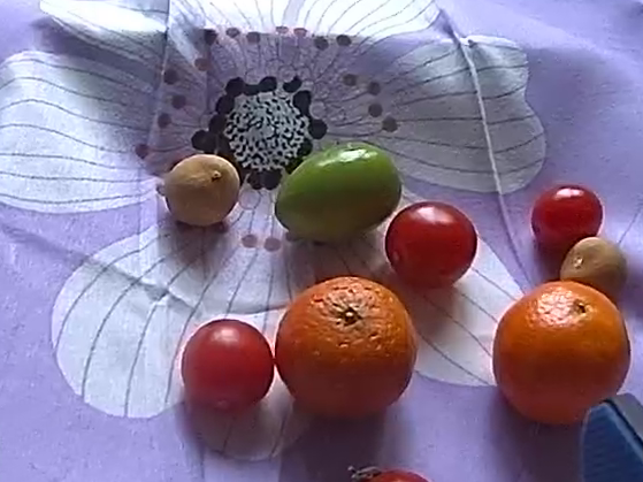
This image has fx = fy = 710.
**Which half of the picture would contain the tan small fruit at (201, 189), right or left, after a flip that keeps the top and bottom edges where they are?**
Right

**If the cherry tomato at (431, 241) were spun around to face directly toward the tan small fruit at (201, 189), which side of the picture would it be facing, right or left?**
Left

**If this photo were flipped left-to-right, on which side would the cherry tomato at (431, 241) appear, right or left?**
Left

